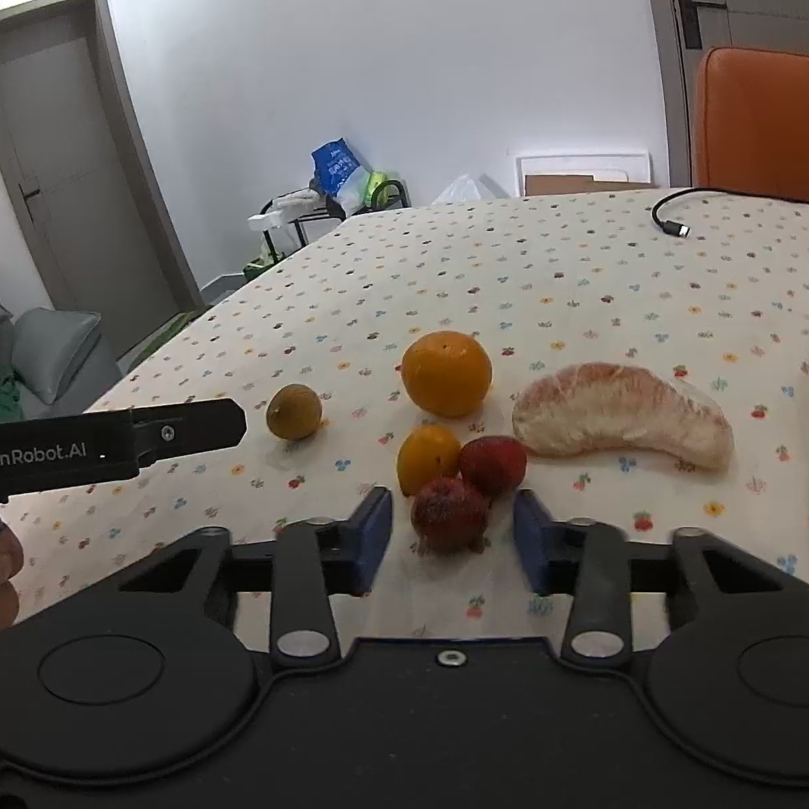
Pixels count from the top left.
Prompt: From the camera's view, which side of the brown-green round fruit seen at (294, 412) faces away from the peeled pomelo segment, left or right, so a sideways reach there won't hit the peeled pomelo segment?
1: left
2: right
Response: 1

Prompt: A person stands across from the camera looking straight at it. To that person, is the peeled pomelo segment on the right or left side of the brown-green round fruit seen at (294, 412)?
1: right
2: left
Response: 2

